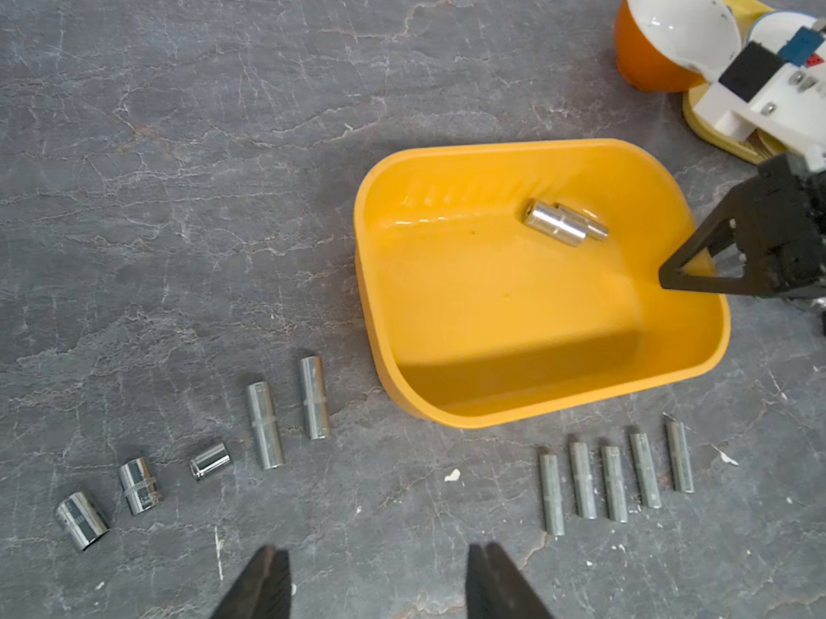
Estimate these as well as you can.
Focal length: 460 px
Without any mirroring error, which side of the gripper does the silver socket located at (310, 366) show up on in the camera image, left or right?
Left
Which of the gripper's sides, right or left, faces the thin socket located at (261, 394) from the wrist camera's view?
Left
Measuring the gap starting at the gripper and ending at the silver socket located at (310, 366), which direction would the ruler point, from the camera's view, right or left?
Left
